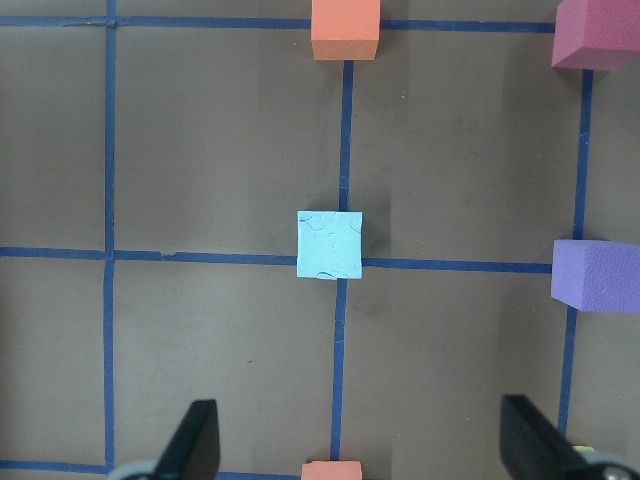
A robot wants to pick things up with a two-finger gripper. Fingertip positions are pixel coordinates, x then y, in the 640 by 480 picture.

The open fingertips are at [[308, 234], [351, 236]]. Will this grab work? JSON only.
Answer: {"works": false, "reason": "too_narrow"}

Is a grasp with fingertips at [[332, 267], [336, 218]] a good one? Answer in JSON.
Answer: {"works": false, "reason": "too_narrow"}

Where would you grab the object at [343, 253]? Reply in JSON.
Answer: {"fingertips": [[290, 242], [370, 242]]}

